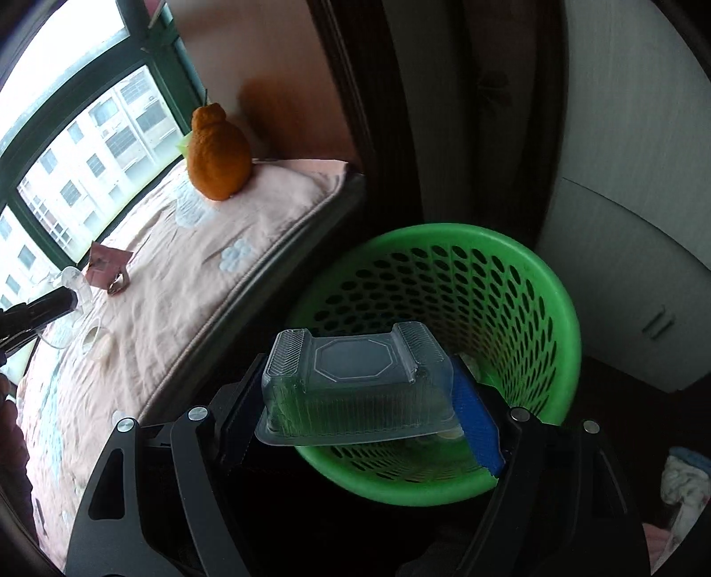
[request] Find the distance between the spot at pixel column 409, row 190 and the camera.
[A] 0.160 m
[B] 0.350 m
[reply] B
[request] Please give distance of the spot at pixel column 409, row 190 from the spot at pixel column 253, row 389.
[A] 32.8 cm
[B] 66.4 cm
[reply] A
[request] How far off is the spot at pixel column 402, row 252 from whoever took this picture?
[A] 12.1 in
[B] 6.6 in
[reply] A
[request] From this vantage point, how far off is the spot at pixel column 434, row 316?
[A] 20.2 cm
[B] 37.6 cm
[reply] B
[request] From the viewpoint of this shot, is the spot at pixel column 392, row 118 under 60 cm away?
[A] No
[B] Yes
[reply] B
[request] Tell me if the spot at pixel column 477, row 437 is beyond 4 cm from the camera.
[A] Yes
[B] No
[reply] A
